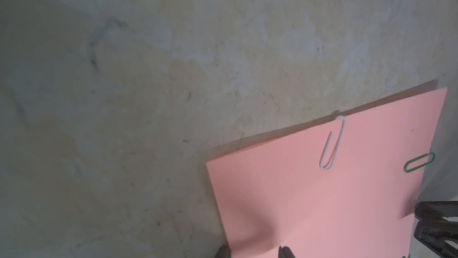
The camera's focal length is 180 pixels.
- Sideways distance, fingertips to the white paperclip near (333,142)?
A: left: 43 millimetres
B: right: 43 millimetres
- B
- Distance the end effector must still advance to come level with the white paperclip near (333,142)?
A: 12 millimetres
B: 94 millimetres
C: 47 millimetres
D: 24 millimetres
- D
- In this wrist-cam shot, should you move up or down to point straight at the white paperclip near (333,142)?
A: down
B: up
- B
